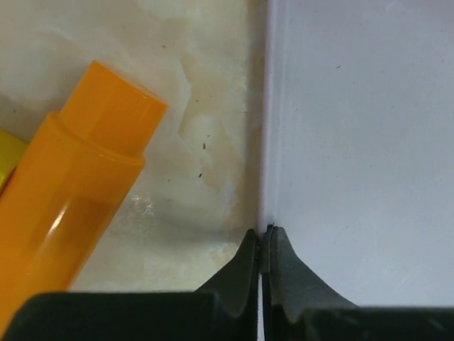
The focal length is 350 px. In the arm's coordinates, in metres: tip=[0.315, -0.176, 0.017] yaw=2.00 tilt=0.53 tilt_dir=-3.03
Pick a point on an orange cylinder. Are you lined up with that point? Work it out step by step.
Orange cylinder: pixel (79, 168)
Where the gripper would land: (265, 231)
Gap right in the image ~ -0.060 m
Gap up in the image ~ 0.043 m
Image right, in the arm's axes = (cos(yaw), sin(yaw)) = (cos(2.00), sin(2.00)) = (-0.416, 0.909)
Image up, in the arm's axes = (-sin(yaw), cos(yaw)) = (-0.909, -0.416)
Move = gap right * image right + gap up * image up = -0.060 * (-0.416, 0.909) + 0.043 * (-0.909, -0.416) = (-0.014, -0.072) m
Target = tip + move = (0.315, -0.176) + (-0.014, -0.072) = (0.301, -0.248) m
Length of the move = sqrt((-0.014)**2 + (-0.072)**2) = 0.073 m
Lined up (within 0.02 m)? 0.073 >= 0.02, so no
